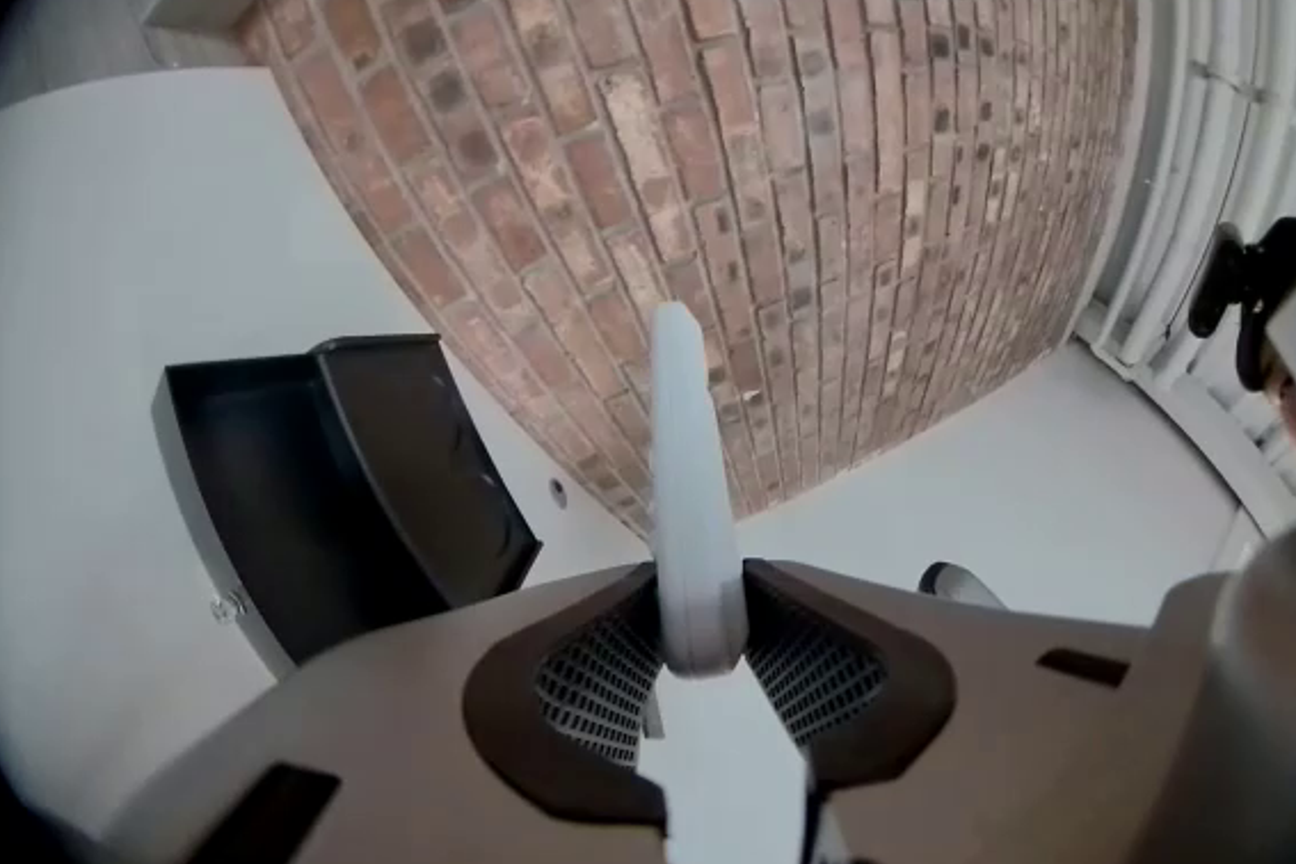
Say the depth of the remote.
A) 7 inches
B) 2 inches
C) 1 inch
D) 4 inches
Answer: D
Any idea how wide the remote is, in inches? No need to be exact.
Answer: 1 inch
